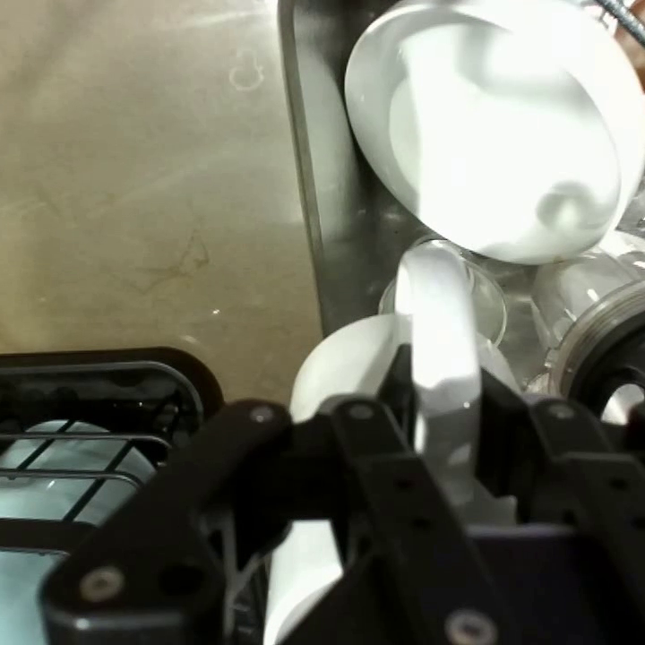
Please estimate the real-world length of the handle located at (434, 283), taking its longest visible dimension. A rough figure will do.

64 mm

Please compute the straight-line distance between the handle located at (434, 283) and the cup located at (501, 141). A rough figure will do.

225 mm

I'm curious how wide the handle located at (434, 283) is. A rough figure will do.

15 mm

